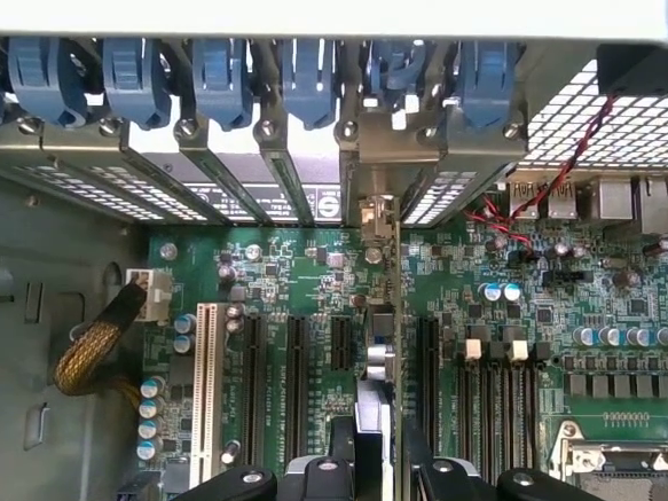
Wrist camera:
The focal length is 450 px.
How do the spot at pixel x=392, y=162 and the CPU socket @ x=629, y=474 compare, which is closer to the camera? Answer: spot at pixel x=392, y=162
Calculate the distance from the CPU socket @ x=629, y=474 to the spot at pixel x=667, y=42. (Unit: cm) Digits only. Answer: 20.7
Camera distance of the spot at pixel x=597, y=374? (Unit: cm) Digits only. Answer: 21.0
Is the distance from the camera to the spot at pixel x=566, y=375 greater than the distance to the spot at pixel x=21, y=192? (yes/no) Answer: yes
Find the real distance, not the image one, between the spot at pixel x=21, y=192 and the spot at pixel x=392, y=162. (Unit: cm) Digits only. Answer: 11.9
